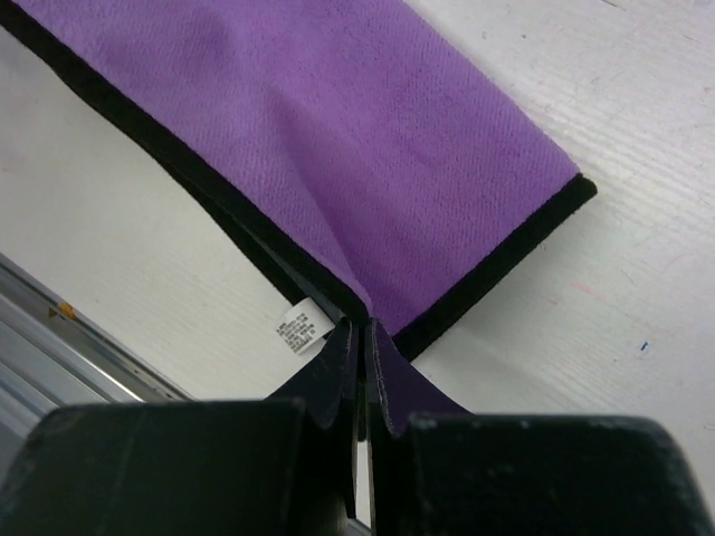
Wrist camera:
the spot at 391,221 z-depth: 197mm
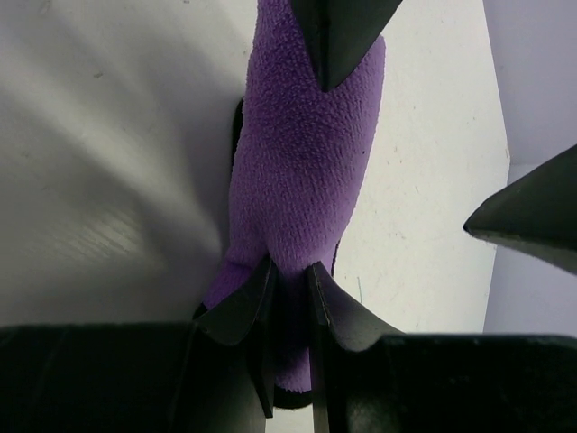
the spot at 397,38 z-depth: 316mm
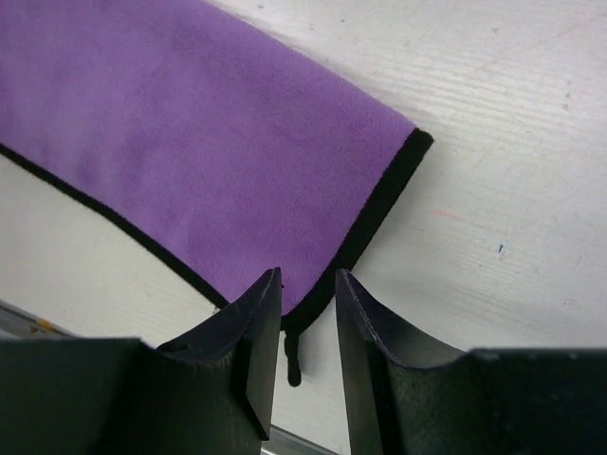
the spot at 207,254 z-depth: 224mm
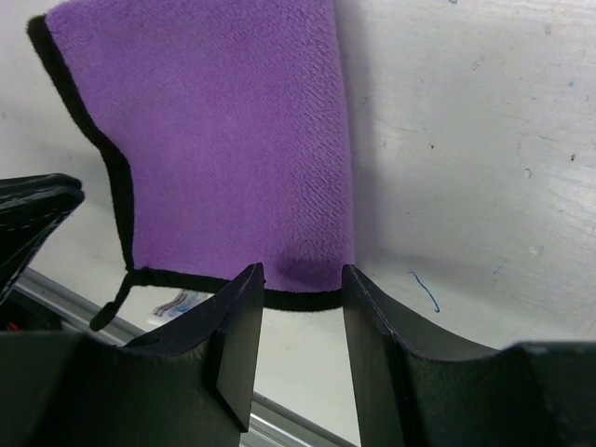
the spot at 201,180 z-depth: 174mm
